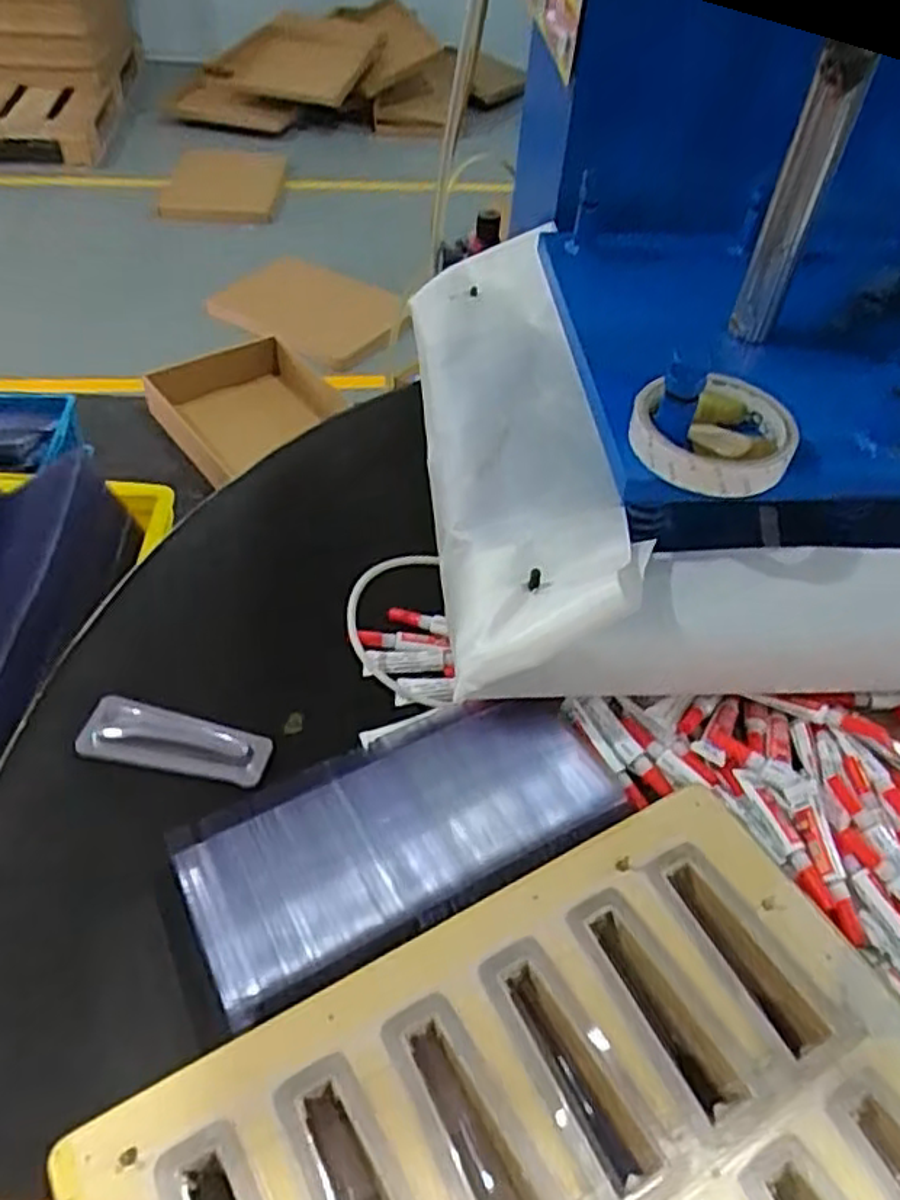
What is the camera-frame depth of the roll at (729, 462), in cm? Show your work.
Opposite edges: (628, 437), (799, 437)
True span across the line of sight ≈ 9.6 cm
Span in the image = 799 - 628 = 171 px
Focal length ≈ 840 px
Depth = focal length * true span / span in the image = 840 * 9.6 / 171 = 47.2 cm
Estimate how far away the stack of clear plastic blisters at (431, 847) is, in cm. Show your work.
Opposite edges: (190, 961), (586, 742)
True span across the line of sight ≈ 24.2 cm
Span in the image = sqrt((586 - 190)^2 + (961 - 742)^2) = 453 px
Depth = focal length * true span / span in the image = 840 * 24.2 / 453 = 44.9 cm
